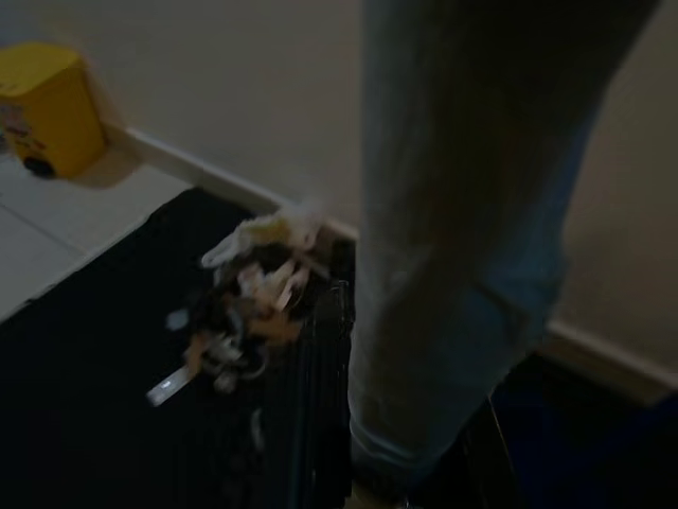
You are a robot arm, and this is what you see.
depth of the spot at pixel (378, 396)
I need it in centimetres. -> 6 centimetres
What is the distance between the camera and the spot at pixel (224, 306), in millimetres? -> 891 millimetres
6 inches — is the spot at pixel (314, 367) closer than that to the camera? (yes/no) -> Yes
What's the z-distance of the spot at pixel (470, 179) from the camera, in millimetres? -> 48 millimetres
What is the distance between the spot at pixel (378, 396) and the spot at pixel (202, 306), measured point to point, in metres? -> 0.85 metres
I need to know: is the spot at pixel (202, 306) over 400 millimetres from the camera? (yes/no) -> Yes
